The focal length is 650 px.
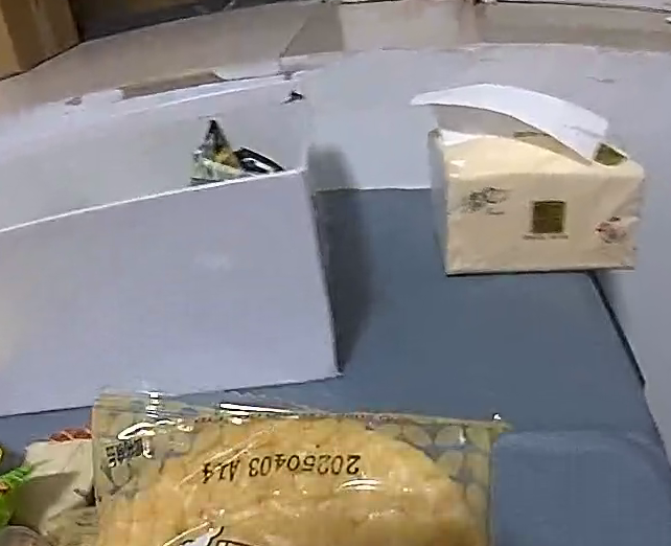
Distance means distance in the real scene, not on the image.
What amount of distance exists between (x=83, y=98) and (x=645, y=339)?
1.914 ft

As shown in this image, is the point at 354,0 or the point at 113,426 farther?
the point at 354,0

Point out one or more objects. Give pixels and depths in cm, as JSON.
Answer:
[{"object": "tissue box", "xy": [537, 203], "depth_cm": 39.3}]

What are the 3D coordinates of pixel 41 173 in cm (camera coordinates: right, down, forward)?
(-23.4, -8.9, 48.1)

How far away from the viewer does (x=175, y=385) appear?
1.126 ft

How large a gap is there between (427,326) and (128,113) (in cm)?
33.1

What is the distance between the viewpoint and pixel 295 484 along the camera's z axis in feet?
0.337

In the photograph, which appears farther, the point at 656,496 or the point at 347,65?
the point at 347,65

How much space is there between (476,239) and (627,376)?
0.131 m

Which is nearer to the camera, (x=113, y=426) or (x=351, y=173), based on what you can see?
(x=113, y=426)

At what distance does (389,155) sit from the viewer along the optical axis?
54.5 centimetres

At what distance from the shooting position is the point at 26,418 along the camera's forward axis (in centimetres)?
34.4

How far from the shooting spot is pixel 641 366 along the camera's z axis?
62.0cm

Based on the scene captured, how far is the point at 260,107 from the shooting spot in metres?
0.470

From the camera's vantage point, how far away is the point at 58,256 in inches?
11.70

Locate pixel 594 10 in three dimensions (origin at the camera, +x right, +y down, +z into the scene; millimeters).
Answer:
(311, -323, 683)

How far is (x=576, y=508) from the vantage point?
253 mm

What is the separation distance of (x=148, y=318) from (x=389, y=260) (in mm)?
191
